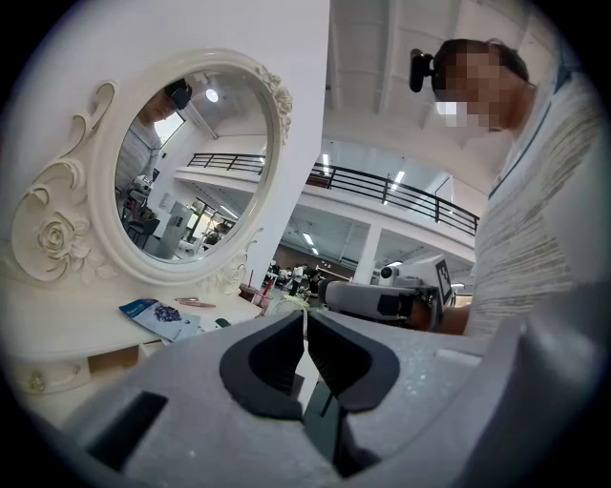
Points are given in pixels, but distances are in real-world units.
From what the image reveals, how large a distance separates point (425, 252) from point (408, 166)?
2587mm

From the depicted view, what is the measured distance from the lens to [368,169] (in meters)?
3.679

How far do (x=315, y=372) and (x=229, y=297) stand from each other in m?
0.422

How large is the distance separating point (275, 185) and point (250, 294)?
505mm

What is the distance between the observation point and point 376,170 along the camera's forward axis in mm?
3620

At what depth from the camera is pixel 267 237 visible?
0.713 m

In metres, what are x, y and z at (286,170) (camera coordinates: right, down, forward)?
(-0.090, -0.328, 0.636)

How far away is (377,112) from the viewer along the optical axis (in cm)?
316.5

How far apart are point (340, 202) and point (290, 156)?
242.9 centimetres

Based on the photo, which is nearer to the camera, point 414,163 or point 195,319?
point 195,319

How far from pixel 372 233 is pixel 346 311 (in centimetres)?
276.5

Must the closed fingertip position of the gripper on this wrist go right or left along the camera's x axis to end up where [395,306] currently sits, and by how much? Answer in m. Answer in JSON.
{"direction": "right", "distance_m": 0.079}

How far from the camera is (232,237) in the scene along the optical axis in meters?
0.480

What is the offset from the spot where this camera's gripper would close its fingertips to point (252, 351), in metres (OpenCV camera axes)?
(-0.033, -0.002, -0.055)

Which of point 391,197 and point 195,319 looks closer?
point 195,319

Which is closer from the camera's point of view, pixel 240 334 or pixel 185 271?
pixel 240 334

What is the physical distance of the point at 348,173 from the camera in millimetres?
3333

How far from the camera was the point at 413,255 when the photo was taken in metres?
3.380

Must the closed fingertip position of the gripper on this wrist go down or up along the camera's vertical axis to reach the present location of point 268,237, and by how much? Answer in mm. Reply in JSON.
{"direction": "up", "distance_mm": 64}

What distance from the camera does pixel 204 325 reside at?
0.877ft

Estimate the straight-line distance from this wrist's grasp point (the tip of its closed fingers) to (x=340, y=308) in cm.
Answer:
2.5

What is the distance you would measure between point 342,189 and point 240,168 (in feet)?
9.691

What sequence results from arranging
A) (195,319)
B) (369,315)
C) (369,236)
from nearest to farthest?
(369,315) < (195,319) < (369,236)

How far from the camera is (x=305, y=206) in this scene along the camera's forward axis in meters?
3.079

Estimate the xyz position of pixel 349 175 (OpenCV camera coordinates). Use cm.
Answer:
(108.3, -158.8, 332.5)

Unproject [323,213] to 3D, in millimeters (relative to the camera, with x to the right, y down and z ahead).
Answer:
(374, -568, 3121)

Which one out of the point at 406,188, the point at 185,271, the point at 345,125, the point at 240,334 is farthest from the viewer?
the point at 345,125
